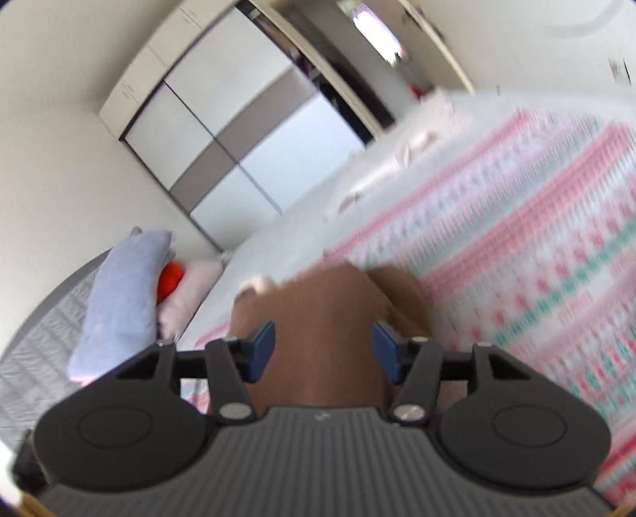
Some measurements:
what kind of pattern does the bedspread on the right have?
it has pink, white and teal stripes with rows of small repeating shapes.
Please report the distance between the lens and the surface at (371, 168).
40.0 inches
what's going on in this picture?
a gripper with blue-tipped fingers is reaching toward a brown cloth item on a bed, with pillows at the left and a large wardrobe in the background.
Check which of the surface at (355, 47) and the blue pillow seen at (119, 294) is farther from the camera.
the surface at (355, 47)
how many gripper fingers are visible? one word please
two
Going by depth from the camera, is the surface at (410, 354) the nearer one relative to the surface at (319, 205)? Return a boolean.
true
